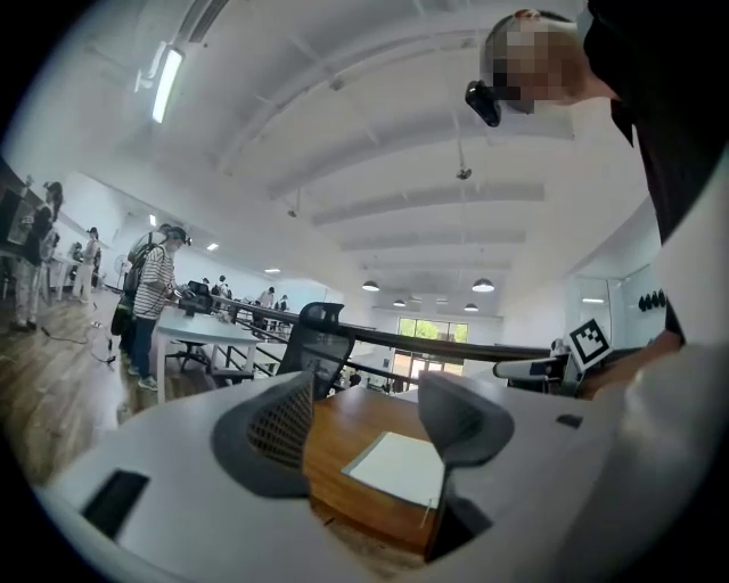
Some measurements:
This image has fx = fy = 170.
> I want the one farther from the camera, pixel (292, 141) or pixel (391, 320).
In terms of distance to the camera, between pixel (292, 141) and pixel (391, 320) the larger belongs to pixel (391, 320).
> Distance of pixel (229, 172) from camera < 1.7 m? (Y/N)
N
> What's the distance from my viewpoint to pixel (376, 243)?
From where the picture was taken, pixel (376, 243) is about 5.02 m away.
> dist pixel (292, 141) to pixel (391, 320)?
Straight-line distance, pixel (292, 141) to pixel (391, 320): 5.35 m.
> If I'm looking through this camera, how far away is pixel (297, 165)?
From the lens, pixel (297, 165) is about 2.65 m away.
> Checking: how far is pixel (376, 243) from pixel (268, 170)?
The direct distance between pixel (376, 243) and pixel (268, 170) works out to 3.36 m.
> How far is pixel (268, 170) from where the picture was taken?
The camera sees pixel (268, 170) at a depth of 2.71 m.
